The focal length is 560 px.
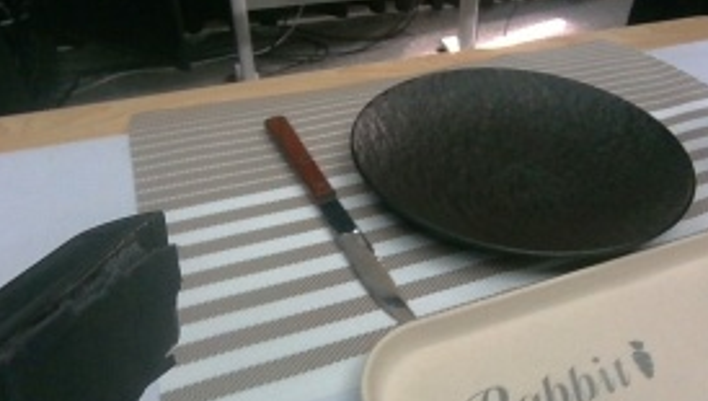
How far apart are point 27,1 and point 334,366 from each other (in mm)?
1854

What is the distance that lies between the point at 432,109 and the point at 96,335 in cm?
34.4

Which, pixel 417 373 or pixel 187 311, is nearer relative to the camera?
pixel 417 373

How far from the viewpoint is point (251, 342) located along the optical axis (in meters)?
0.256

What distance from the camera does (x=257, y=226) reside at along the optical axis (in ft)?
1.052

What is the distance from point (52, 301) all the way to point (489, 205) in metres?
0.272

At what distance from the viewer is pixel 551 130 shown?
0.381 meters

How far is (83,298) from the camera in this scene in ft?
0.234

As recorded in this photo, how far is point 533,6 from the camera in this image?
2437 millimetres

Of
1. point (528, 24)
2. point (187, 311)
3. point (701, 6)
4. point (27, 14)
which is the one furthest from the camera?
point (528, 24)

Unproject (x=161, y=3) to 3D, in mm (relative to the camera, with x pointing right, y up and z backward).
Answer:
(-519, 533, -1579)

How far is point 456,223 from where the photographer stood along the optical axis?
0.957ft

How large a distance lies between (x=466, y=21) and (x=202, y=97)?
156.8cm

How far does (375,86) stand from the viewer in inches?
18.49

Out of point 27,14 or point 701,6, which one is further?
point 27,14

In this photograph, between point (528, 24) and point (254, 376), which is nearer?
point (254, 376)

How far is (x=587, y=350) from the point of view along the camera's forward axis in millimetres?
242

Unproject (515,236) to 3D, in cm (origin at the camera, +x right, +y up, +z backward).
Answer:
(8.4, -1.9, -28.6)

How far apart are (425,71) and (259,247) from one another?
0.957ft

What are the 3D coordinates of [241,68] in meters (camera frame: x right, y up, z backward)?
(-0.344, 0.408, -1.783)

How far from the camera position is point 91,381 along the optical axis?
0.072 metres

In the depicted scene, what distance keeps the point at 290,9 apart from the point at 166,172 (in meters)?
1.971

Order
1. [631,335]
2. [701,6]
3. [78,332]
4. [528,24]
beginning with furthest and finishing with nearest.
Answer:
[528,24], [701,6], [631,335], [78,332]
